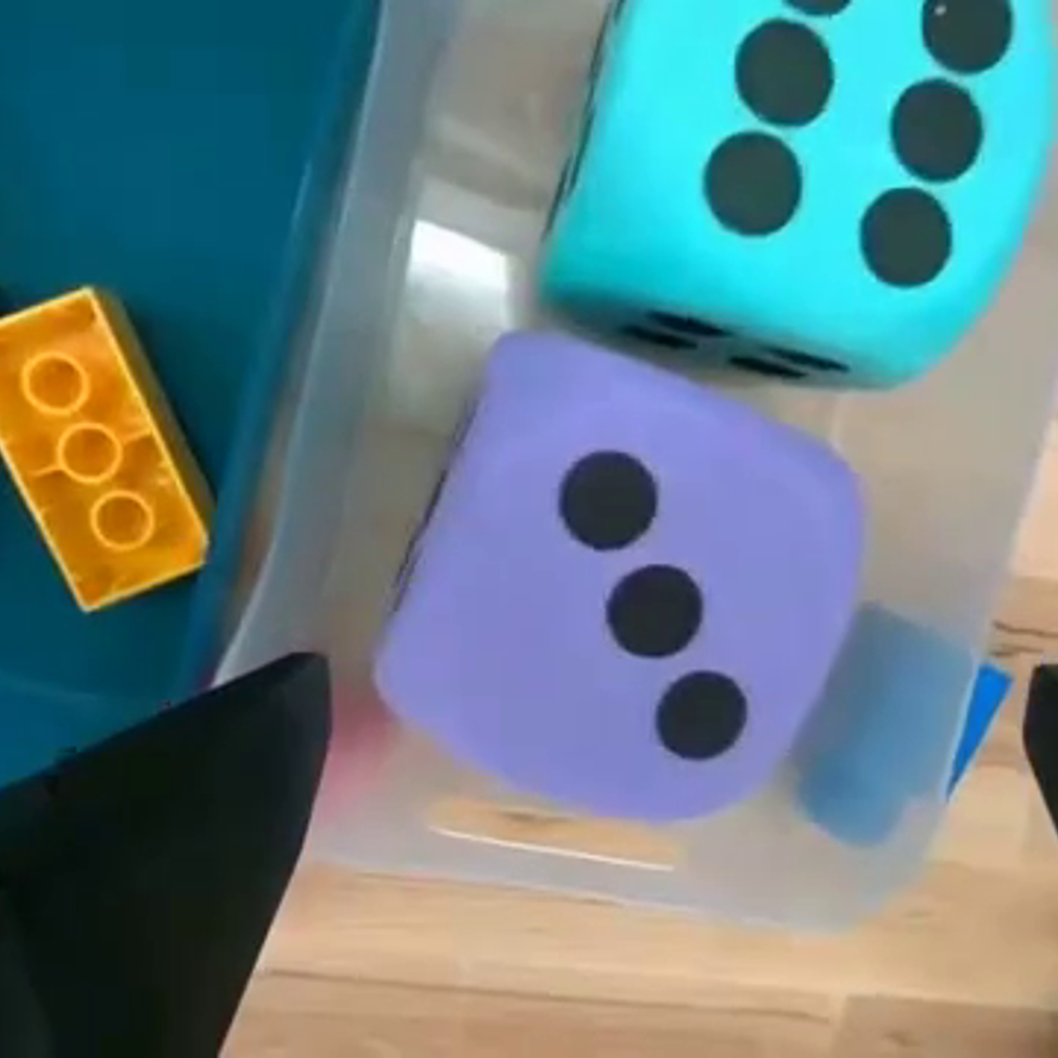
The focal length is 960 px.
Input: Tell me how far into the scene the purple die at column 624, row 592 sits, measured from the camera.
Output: about 166 millimeters
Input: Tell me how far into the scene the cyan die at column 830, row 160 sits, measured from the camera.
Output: about 158 millimeters
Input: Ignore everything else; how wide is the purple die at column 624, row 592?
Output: about 78 millimeters
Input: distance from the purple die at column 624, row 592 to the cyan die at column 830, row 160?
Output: about 80 millimeters
